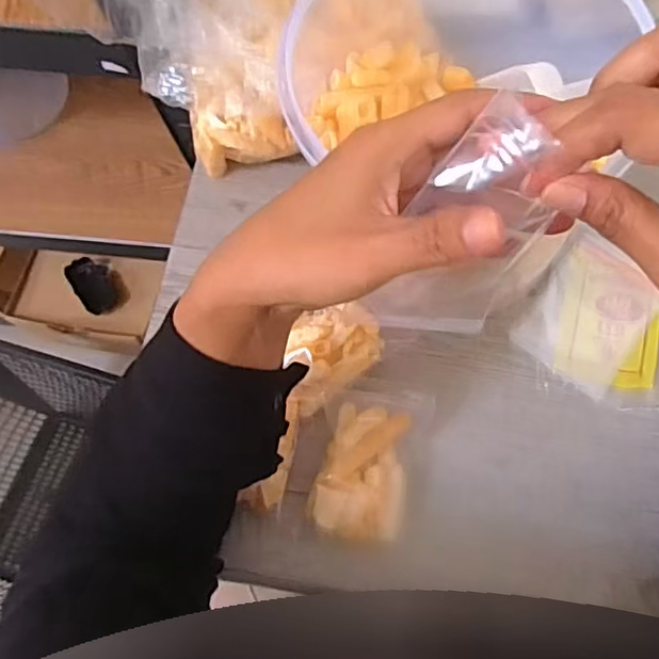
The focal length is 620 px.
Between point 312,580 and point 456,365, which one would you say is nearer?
point 312,580

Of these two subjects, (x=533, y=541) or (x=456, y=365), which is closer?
(x=533, y=541)

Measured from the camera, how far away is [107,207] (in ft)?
2.941

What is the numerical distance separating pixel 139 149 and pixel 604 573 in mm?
792

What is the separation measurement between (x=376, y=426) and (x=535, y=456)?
0.121 metres

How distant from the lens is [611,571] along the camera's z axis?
40.4 centimetres

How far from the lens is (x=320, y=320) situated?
1.510 feet

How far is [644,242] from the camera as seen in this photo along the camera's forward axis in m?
0.208

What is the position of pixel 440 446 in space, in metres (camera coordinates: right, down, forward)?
(0.084, 0.087, 0.446)

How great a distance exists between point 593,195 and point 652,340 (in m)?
0.287

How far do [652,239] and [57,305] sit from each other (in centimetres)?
108.4

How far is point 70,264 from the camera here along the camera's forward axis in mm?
1140

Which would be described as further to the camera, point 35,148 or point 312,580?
point 35,148

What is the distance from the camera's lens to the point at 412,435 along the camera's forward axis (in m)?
0.446

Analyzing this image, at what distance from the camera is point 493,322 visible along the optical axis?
48.0cm

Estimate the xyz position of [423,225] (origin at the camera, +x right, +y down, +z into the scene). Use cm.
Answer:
(3.5, -3.7, 22.3)

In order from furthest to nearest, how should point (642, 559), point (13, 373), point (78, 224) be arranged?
point (13, 373) > point (78, 224) > point (642, 559)

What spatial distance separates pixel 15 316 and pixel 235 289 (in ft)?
3.252

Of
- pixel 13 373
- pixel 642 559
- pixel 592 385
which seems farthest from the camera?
pixel 13 373

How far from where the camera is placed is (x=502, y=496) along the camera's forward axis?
0.434 meters

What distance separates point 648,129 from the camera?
0.629 feet

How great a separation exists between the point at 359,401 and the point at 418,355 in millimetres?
60

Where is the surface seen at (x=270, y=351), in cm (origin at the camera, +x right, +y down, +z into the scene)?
(-2.8, 1.2, 31.5)
